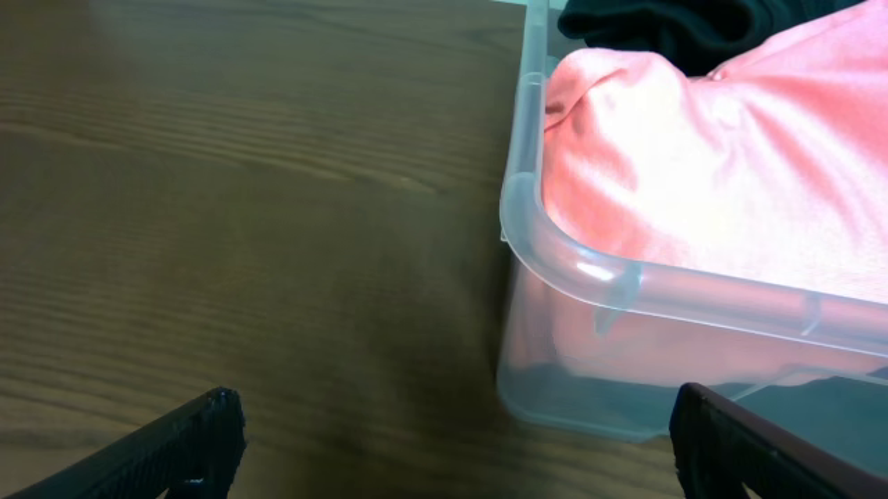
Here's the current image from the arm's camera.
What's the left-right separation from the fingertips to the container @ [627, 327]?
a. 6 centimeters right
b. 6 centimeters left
a
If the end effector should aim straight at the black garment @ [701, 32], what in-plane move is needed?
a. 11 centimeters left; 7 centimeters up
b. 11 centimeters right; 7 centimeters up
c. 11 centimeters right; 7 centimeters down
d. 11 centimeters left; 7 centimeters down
b
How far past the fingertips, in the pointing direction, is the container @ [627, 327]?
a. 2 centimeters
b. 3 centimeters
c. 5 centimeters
c
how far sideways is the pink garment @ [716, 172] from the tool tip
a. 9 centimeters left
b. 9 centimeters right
b
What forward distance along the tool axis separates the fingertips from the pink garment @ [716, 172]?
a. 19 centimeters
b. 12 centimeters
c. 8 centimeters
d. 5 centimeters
c
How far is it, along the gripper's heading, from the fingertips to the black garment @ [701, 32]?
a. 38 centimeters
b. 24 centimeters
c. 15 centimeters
c
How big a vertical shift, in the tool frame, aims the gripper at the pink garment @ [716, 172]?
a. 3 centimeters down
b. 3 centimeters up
b
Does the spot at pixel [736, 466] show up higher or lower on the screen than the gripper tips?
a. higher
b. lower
b
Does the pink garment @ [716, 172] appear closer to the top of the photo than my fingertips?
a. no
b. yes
b
